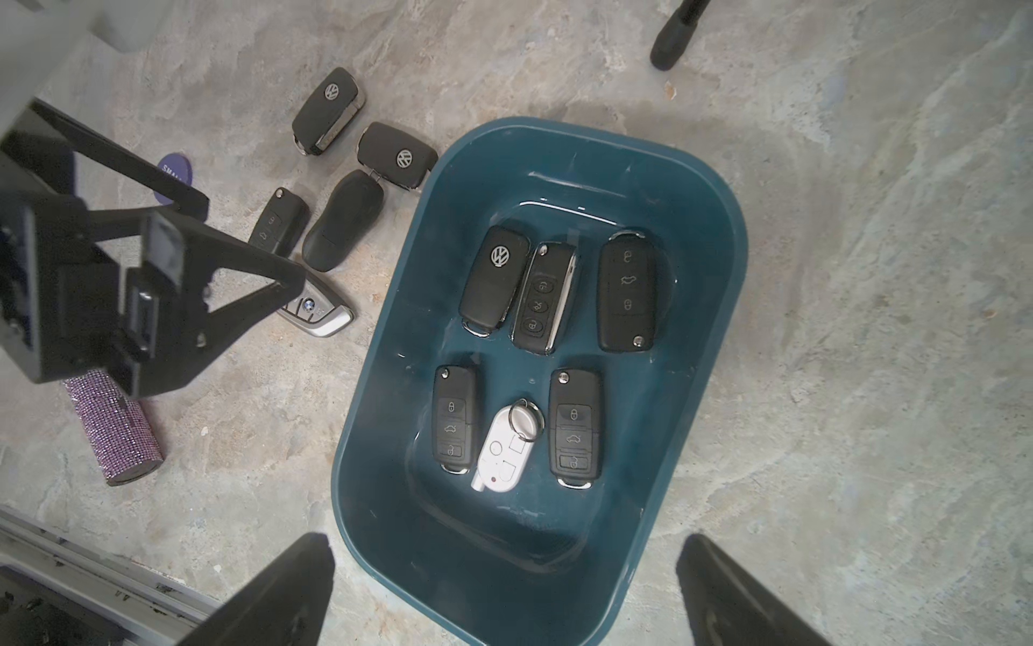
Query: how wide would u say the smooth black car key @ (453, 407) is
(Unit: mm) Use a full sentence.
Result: The real-world width of the smooth black car key @ (453, 407) is close to 32 mm.
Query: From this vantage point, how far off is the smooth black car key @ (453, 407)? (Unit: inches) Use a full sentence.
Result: The smooth black car key @ (453, 407) sits 9.5 in from the camera.
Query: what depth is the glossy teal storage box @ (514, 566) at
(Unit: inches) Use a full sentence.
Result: In camera coordinates, the glossy teal storage box @ (514, 566) has a depth of 9.3 in.
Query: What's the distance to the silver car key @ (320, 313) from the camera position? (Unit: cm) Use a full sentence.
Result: The silver car key @ (320, 313) sits 28.9 cm from the camera.
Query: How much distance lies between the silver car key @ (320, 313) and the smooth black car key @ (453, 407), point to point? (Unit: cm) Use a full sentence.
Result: As the crow flies, the silver car key @ (320, 313) to the smooth black car key @ (453, 407) is 13.7 cm.
